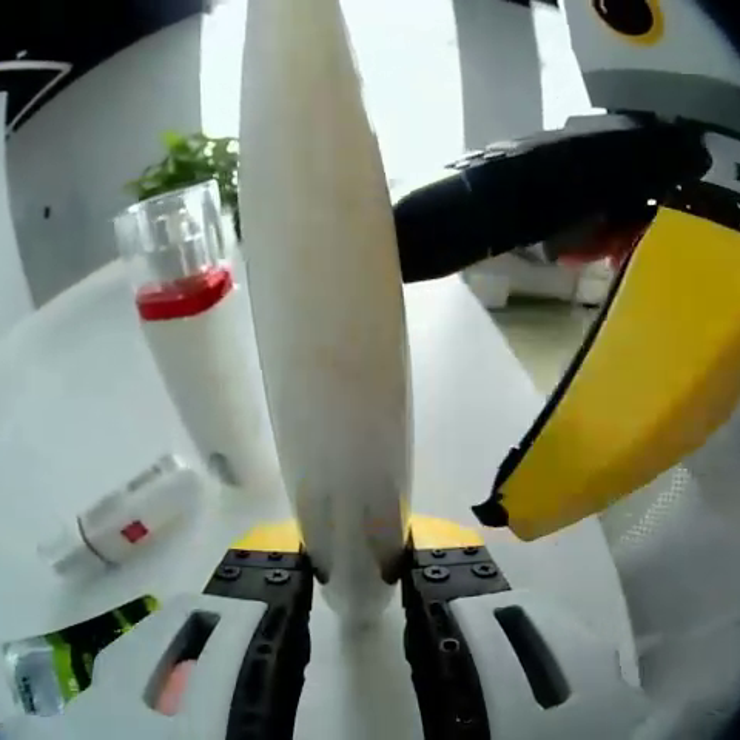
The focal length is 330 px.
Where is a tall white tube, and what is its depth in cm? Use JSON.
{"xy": [319, 242], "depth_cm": 4.5}
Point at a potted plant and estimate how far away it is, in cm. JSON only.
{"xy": [199, 158], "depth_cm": 64.2}
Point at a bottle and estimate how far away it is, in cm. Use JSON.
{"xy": [193, 309], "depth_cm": 11.3}
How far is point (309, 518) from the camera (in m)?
0.070
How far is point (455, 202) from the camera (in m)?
0.088
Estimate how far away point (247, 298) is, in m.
0.452
